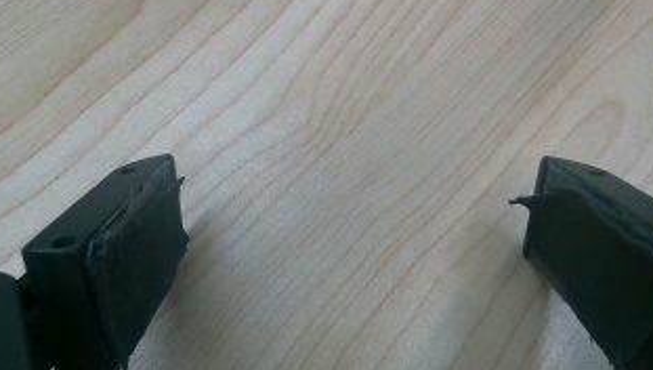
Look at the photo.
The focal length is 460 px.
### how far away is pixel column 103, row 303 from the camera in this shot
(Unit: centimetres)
6

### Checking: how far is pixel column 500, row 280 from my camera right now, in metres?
0.10

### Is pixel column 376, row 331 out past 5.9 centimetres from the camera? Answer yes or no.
yes

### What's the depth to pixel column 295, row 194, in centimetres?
11

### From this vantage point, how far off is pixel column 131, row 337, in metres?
0.07

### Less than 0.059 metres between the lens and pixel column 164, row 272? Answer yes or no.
no

